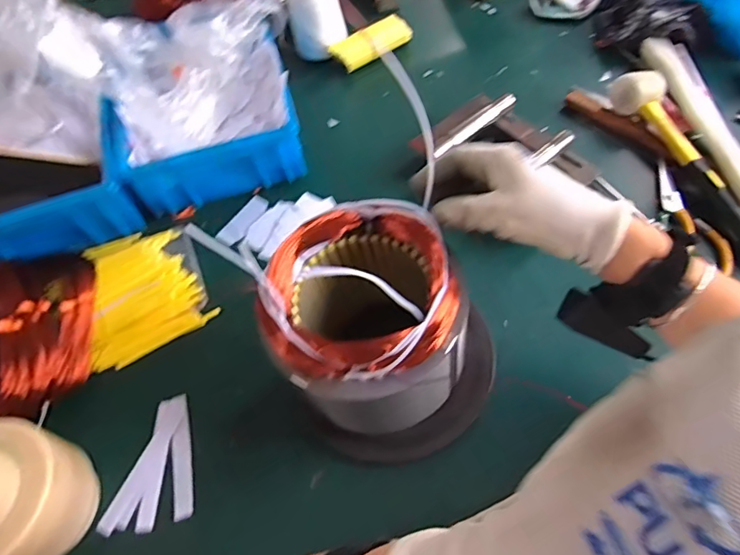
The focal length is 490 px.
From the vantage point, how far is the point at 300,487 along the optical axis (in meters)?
0.454

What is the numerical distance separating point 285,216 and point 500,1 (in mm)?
526

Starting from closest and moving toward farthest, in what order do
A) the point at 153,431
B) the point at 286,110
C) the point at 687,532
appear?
1. the point at 687,532
2. the point at 153,431
3. the point at 286,110

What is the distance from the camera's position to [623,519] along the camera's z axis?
0.102 m

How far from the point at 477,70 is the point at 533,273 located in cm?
36.3

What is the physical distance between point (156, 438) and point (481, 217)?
37.1cm

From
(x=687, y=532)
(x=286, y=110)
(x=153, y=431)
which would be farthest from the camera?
(x=286, y=110)

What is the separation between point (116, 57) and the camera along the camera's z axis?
65.8 centimetres

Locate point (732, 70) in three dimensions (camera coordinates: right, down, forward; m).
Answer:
(0.523, -0.300, 0.645)

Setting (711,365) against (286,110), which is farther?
(286,110)

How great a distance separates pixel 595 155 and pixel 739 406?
55.9cm

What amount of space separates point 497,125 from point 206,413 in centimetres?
46.8

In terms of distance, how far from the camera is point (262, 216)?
61.9 centimetres

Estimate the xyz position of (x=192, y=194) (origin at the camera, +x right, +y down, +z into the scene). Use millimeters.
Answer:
(-207, -99, 616)

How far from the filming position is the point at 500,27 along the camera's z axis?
2.478 ft

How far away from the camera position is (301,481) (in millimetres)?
456

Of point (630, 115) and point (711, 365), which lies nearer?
point (711, 365)

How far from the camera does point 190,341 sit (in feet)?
1.807

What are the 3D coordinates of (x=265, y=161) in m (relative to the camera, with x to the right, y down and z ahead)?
(-0.120, -0.137, 0.598)

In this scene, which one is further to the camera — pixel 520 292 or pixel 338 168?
pixel 338 168

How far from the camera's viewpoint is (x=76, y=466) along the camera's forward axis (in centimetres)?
44.0

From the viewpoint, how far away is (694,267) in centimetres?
31.8

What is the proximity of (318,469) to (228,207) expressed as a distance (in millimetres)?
337
